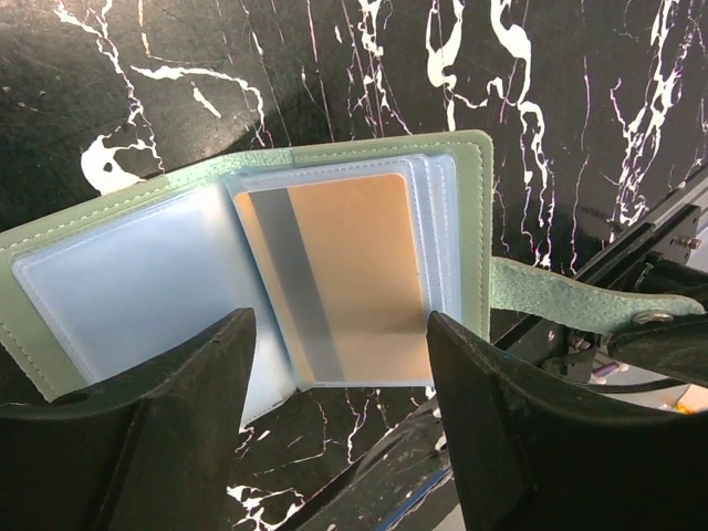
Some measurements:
1. Say whether the tan credit card seen at (333,243) is less than 6.1 centimeters from the pincer tips. Write 1 for yes and 0 for no.
1
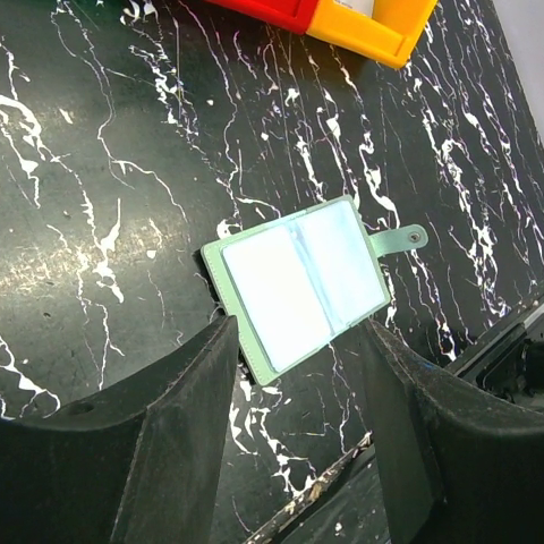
2. Say whether the red bin seen at (282,17) is less than 10 centimeters from the pincer tips. Write 1 for yes and 0 for no.
0
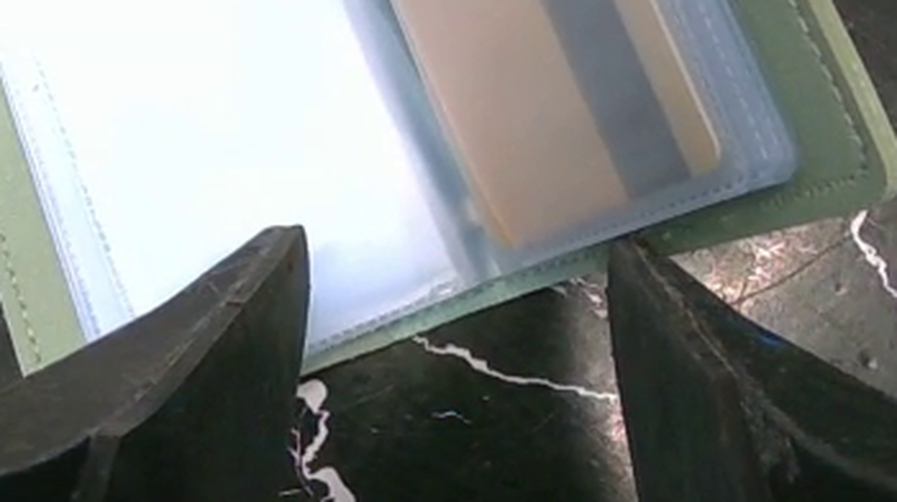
3. Say whether the tan-orange credit card seen at (529,14) is less than 6 centimeters from the pincer tips. Write 1 for yes and 0 for no.
1
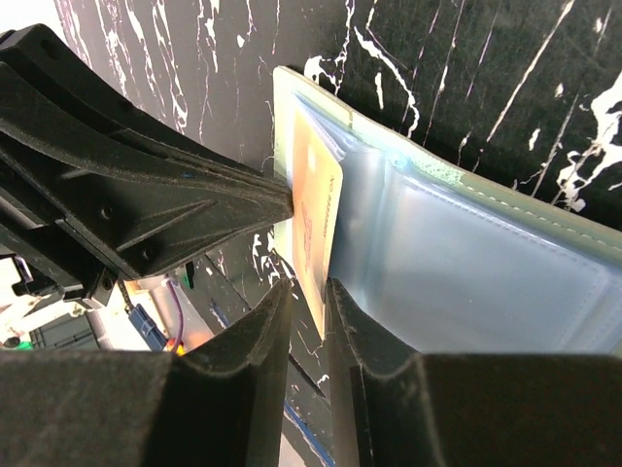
4. Say whether the tan-orange credit card seen at (318,175) is less than 2.5 centimeters from the pincer tips. Write 1 for yes and 0 for no.
0
